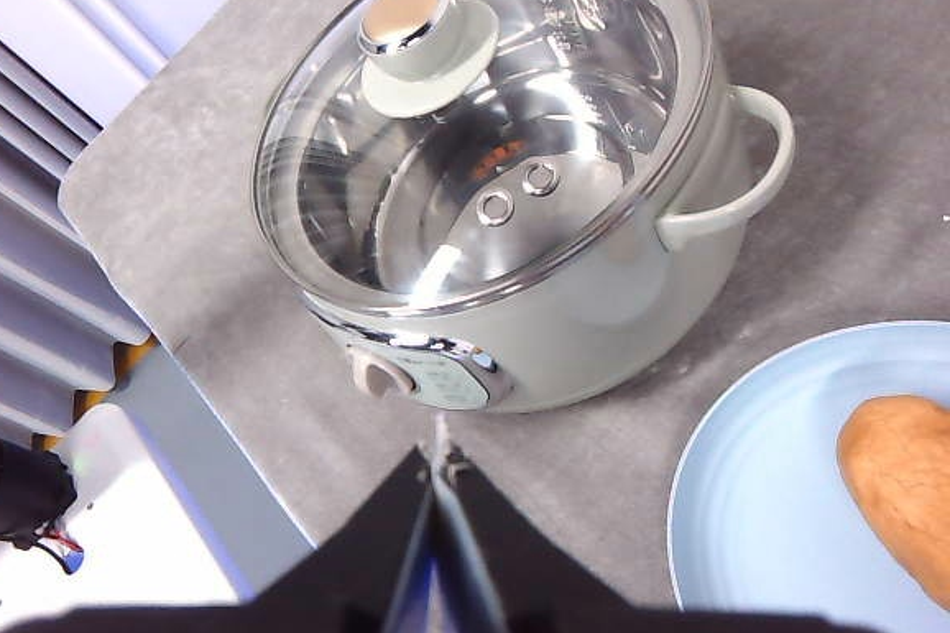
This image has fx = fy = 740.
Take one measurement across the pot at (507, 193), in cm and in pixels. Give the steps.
Real size ≈ 22.0 cm
Edge pixels: (311, 311), (711, 37)
Size in pixels = √((711 − 311)² + (311 − 37)²) = 485 px
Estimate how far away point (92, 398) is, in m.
1.673
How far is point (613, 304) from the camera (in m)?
0.335
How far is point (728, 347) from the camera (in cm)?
39.0
